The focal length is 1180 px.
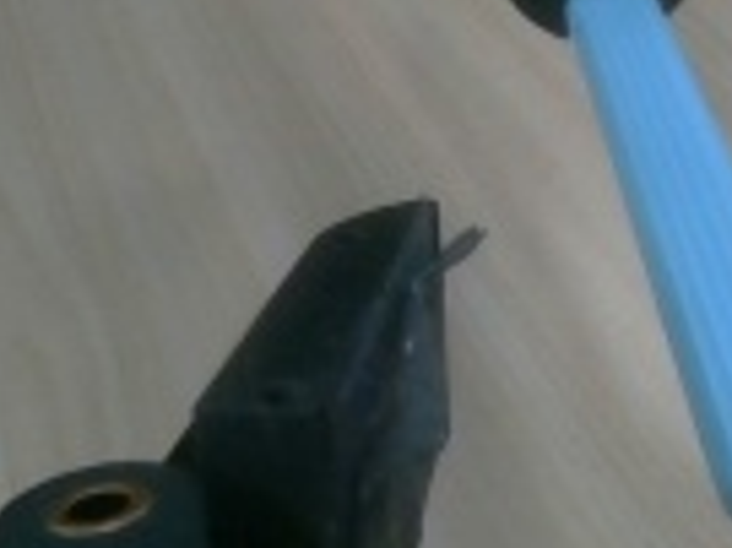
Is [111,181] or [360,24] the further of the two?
[360,24]

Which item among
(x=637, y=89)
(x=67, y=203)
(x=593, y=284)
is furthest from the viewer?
(x=67, y=203)

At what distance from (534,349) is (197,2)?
14.6 cm

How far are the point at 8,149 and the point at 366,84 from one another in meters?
0.08

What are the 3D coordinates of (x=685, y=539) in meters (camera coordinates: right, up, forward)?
(0.048, -0.040, 0.174)

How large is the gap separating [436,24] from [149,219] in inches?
3.37

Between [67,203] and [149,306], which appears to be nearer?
[149,306]

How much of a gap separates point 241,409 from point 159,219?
17.6 cm

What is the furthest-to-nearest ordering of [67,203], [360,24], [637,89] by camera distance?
1. [360,24]
2. [67,203]
3. [637,89]

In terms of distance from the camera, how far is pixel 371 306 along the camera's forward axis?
0.08 meters

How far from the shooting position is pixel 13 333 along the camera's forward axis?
22.9cm

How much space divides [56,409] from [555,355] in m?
0.08

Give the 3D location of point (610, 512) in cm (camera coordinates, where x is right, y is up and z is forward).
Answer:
(3.8, -3.7, 18.0)

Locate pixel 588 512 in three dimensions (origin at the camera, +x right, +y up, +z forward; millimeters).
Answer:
(34, -37, 180)

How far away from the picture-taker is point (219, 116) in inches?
10.56

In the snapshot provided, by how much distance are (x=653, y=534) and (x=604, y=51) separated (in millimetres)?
76

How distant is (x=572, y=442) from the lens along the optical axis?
19.0 centimetres

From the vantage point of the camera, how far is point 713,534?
173mm

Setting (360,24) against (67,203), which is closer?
(67,203)

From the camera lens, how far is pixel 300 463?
2.84 inches

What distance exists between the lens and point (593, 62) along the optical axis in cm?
14.4

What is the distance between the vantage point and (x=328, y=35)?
0.940 feet

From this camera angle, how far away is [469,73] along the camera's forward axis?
26.8cm
